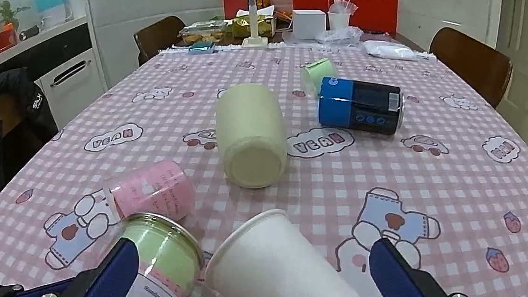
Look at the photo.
Query: If your gaze crosses the photo side to side and lands on the pink cup at pixel (155,187) later than the cream cup at pixel (251,136), which edge is it heading toward, right or left?
Result: left
Query: Which side of the frame should the arm head for if it wants to touch the pink cup at pixel (155,187): right or left?
Result: left
Query: In a depth map coloured red for near and blue for far, would the matt white paper cup at pixel (286,295) be redder than the pink cup at pixel (155,187)?
Result: yes
